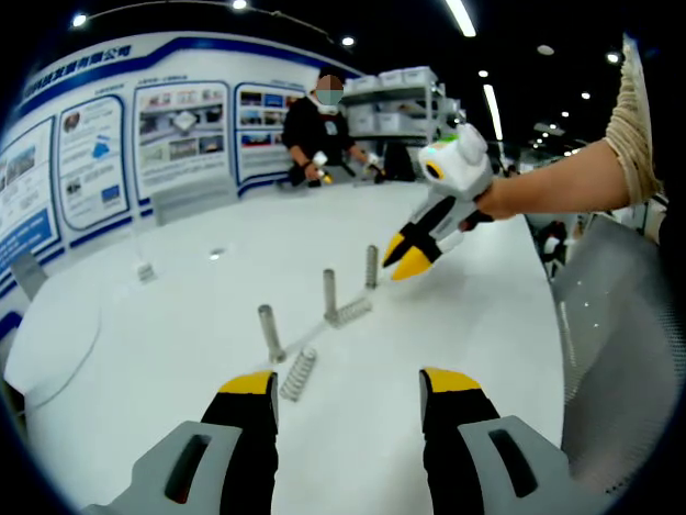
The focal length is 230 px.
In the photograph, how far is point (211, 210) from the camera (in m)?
0.938

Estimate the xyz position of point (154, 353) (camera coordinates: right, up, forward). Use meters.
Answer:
(-0.212, -0.105, 0.180)

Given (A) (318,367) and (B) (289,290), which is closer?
(A) (318,367)

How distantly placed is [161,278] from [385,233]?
1.590ft

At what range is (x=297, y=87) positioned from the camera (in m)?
2.182

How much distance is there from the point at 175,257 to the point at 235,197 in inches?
27.33

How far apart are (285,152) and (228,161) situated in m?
0.710

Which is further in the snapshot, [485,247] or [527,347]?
[485,247]

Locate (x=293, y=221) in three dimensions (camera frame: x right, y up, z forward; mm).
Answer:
(-141, 104, 648)

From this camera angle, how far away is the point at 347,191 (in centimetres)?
117.9

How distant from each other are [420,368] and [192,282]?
1.165 feet

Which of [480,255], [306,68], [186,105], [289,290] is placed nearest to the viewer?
[289,290]

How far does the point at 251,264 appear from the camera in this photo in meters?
0.388

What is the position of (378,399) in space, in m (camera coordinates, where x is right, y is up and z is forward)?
(0.027, -0.110, 0.156)

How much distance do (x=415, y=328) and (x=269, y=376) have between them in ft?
0.589

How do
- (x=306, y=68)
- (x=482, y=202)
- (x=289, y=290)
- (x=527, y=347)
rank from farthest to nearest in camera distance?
(x=306, y=68)
(x=289, y=290)
(x=482, y=202)
(x=527, y=347)

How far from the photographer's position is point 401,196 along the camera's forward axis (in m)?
1.031

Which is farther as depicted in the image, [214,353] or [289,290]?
[289,290]

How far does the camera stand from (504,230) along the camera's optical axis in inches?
22.45

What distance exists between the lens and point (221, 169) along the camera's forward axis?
188.7 cm

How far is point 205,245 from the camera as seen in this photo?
49.2 centimetres

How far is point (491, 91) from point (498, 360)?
486.2 centimetres

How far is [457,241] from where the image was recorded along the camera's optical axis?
9.54 inches
